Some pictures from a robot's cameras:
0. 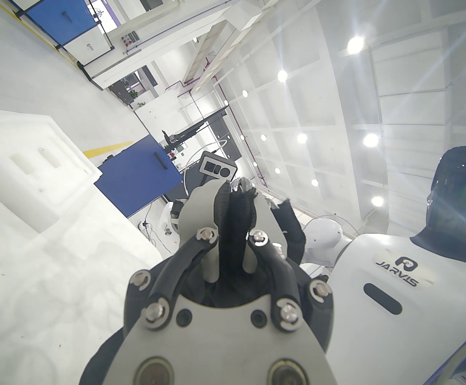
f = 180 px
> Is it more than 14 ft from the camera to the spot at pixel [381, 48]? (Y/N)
N
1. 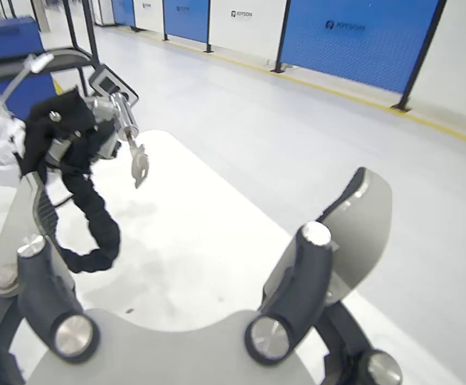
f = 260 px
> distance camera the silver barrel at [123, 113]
Somewhere near 0.7 ft.
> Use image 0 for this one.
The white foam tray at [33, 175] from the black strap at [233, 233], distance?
About 1.3 ft apart.
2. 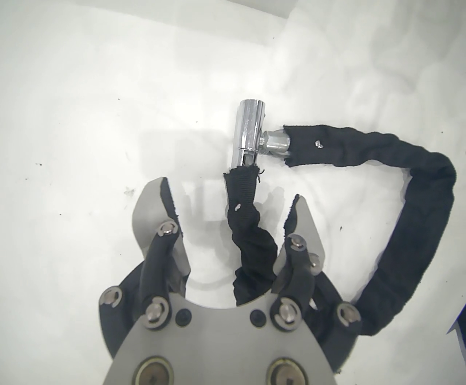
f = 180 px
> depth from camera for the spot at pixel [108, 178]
Roughly 0.5 ft.
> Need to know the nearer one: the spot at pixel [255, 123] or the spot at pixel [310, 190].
Should be the spot at pixel [255, 123].
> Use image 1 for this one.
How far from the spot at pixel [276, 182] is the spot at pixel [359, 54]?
Approximately 6.3 ft.
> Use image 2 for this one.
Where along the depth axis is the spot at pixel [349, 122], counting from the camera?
0.4 ft from the camera.
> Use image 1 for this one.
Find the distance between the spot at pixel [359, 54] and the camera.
I'd estimate 8.6 ft.
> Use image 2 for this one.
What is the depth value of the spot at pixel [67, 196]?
Estimated at 0.5 ft.
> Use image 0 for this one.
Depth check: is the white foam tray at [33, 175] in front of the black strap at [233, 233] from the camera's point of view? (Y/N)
N
